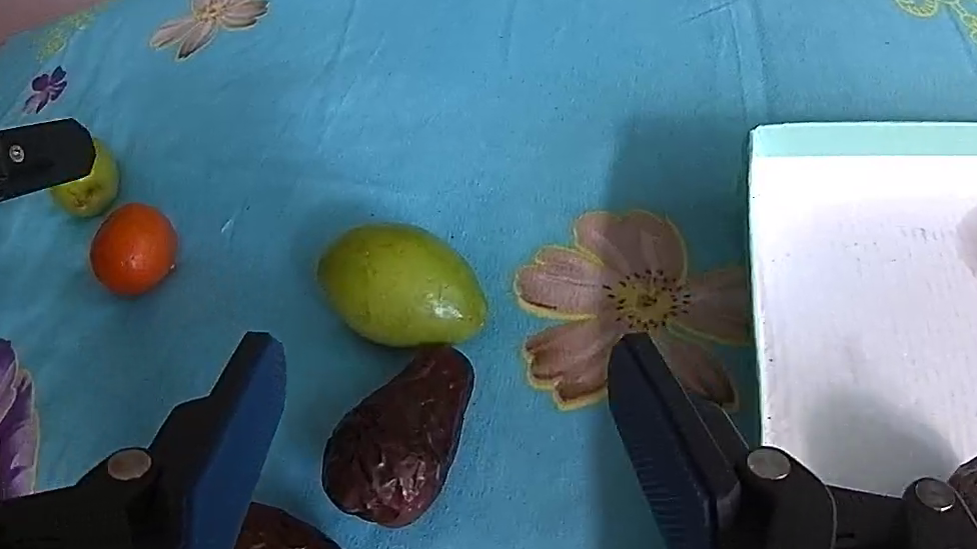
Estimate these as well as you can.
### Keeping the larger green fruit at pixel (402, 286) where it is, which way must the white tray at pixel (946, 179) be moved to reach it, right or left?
Left.

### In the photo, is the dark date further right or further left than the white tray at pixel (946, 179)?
Left.

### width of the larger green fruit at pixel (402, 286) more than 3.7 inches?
Nope.

